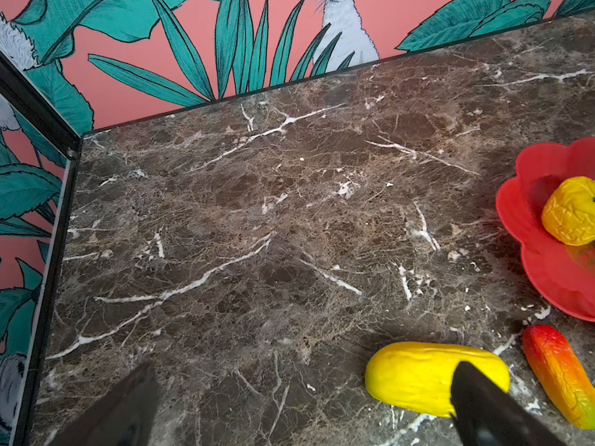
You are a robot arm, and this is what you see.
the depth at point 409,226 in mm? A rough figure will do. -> 388
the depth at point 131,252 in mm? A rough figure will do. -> 410
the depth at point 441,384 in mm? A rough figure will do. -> 264
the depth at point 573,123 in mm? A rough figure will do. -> 445
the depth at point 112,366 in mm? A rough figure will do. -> 343
